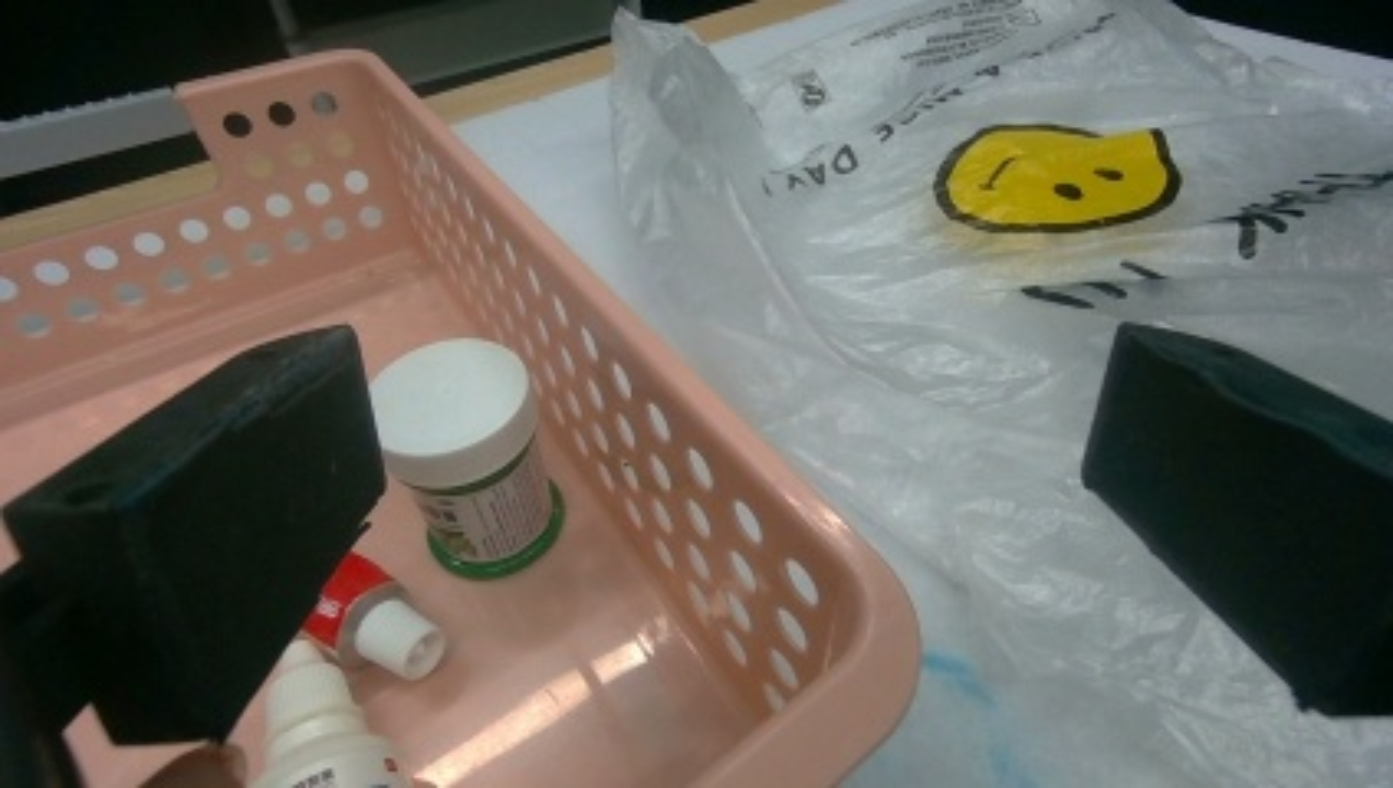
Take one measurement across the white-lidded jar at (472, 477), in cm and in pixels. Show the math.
True size: about 6.6 cm
Endpoints: (437, 342), (498, 577)
Size in the image = sqrt((498 - 437)^2 + (577 - 342)^2) = 243 px
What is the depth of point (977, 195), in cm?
32.8
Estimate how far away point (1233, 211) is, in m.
0.313
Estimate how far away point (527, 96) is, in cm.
43.8
